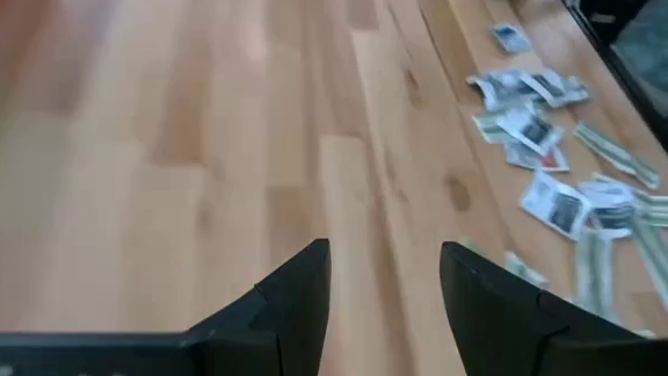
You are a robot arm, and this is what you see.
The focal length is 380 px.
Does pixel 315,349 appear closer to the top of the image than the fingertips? no
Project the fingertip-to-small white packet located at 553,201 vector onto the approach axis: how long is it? 198 mm
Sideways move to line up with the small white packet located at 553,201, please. 153 mm right
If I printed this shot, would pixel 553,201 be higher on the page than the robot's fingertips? yes
